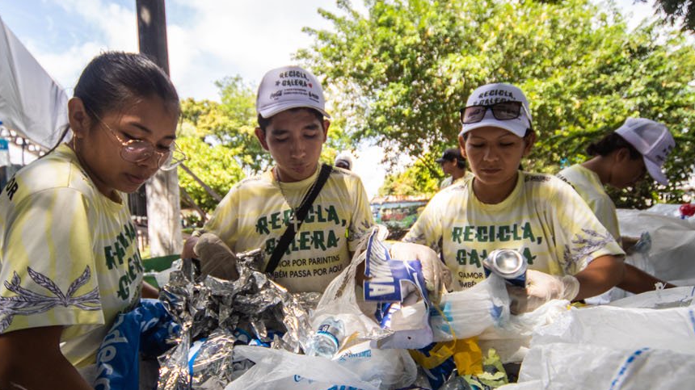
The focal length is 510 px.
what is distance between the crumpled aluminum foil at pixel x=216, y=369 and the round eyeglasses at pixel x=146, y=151 0.375 m
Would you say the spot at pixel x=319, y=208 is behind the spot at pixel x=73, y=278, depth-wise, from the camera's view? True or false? true
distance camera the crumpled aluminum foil 0.826 m
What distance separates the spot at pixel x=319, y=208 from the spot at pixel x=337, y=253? 0.119 m
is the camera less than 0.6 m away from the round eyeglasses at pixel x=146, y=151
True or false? false
